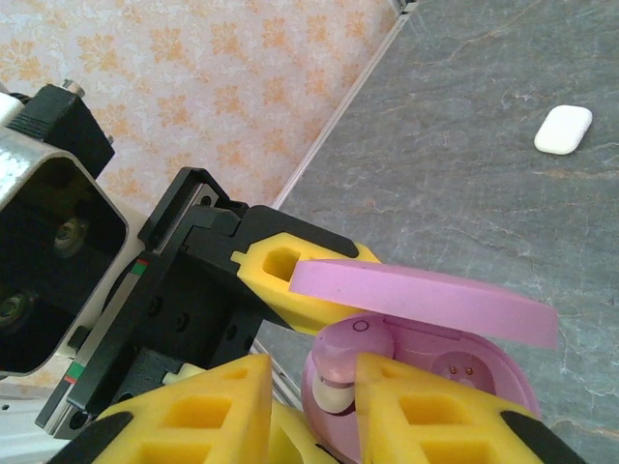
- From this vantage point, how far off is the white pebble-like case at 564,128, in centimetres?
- about 42.2 centimetres
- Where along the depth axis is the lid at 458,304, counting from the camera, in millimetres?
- about 68 millimetres
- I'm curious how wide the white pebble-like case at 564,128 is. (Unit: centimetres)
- about 4.4 centimetres
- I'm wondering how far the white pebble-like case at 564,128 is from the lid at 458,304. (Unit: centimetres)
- about 45.5 centimetres
